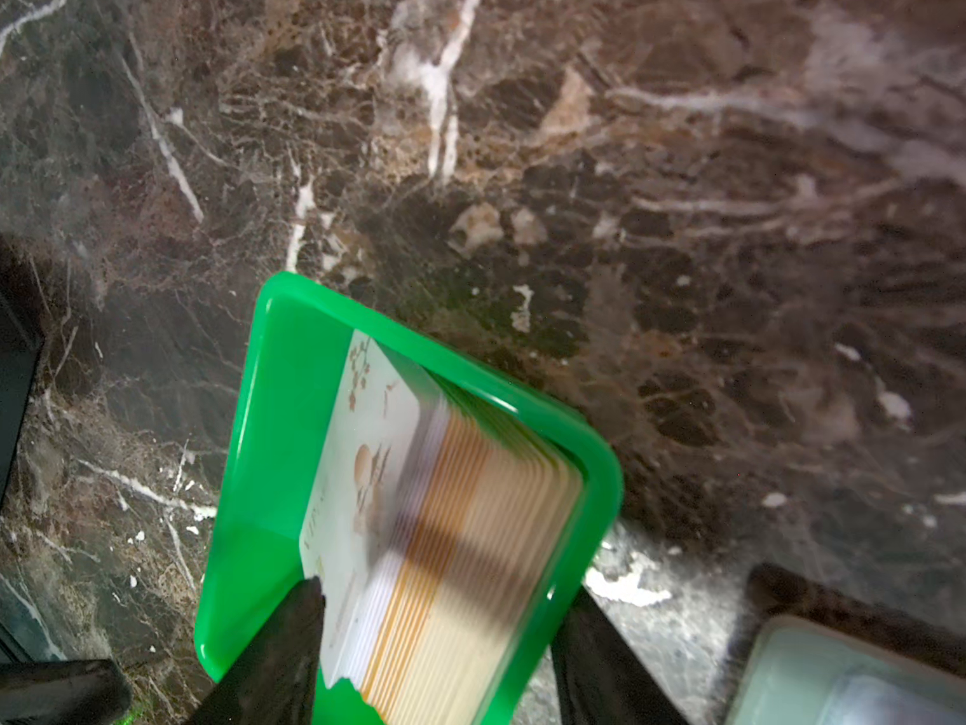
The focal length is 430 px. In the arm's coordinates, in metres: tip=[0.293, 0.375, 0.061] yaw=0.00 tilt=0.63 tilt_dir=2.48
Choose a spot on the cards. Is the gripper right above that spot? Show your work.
Cards: at (421, 490)
Spot straight below the gripper: (444, 582)
Gap right in the image ≈ -0.007 m
Gap up in the image ≈ 0.019 m
Image right, in the arm's axes = (cos(yaw), sin(yaw)) = (cos(0.00), sin(0.00)) = (1.000, 0.000)
Image up, in the arm's axes = (-sin(yaw), cos(yaw)) = (0.000, 1.000)
Move = gap right × image right + gap up × image up = -0.007 × (1.000, 0.000) + 0.019 × (0.000, 1.000) = (-0.007, 0.019) m
Target = tip + move = (0.293, 0.375) + (-0.007, 0.019) = (0.286, 0.394) m
Length of the move = √((-0.007)² + 0.019²) = 0.02025 m
Lined up (within 0.02 m)? 0.02025 ≥ 0.02, so no
